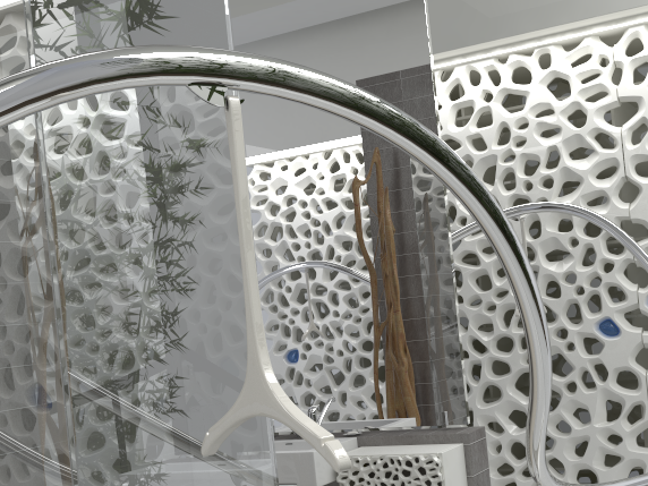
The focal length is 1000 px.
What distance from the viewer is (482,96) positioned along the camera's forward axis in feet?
21.8

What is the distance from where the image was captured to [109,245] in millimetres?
2325

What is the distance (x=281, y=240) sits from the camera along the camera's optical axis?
15.5ft

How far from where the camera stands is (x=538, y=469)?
3.06m

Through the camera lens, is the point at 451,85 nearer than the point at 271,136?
No

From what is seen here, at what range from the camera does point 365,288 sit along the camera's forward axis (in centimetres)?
451

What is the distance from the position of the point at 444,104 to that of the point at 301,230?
95.6 inches

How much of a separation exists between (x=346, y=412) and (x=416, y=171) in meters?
1.13

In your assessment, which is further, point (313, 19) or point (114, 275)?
point (313, 19)

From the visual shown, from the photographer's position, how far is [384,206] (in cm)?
447

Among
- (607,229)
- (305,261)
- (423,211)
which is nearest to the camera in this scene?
(423,211)

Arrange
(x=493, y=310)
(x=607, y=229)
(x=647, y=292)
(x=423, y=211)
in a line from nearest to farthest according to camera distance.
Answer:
(x=423, y=211), (x=607, y=229), (x=647, y=292), (x=493, y=310)

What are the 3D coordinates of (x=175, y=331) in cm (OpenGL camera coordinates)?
(-37, -22, -249)

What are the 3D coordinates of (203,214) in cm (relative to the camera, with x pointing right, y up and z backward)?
(-32, 7, -267)

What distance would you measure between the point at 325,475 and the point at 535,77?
3.38 metres

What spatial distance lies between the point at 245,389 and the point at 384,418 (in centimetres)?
298

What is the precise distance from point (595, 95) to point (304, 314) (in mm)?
2945

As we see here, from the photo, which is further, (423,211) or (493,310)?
(493,310)

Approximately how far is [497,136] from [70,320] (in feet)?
15.8

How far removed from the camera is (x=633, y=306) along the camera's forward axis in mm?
6144

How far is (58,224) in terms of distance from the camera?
2.19 meters

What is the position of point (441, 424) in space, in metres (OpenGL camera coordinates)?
(0.51, -0.79, -4.32)

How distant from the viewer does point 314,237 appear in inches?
183
